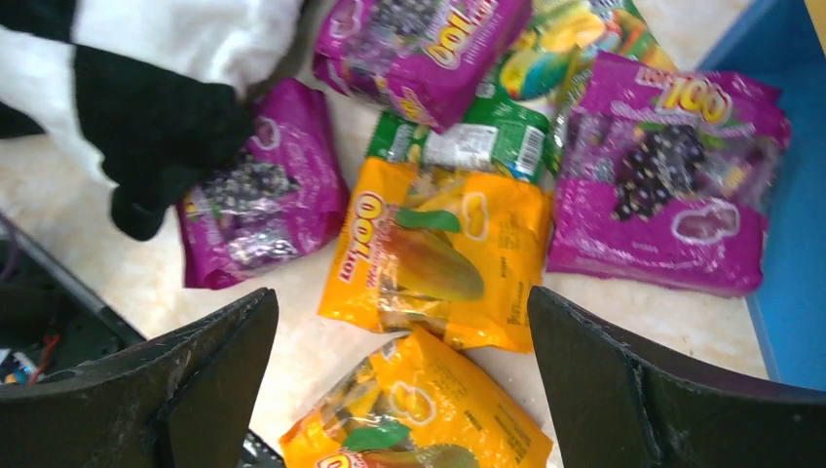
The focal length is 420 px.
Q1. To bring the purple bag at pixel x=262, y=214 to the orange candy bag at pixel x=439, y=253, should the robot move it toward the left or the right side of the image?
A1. right

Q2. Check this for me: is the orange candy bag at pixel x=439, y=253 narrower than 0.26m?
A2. yep

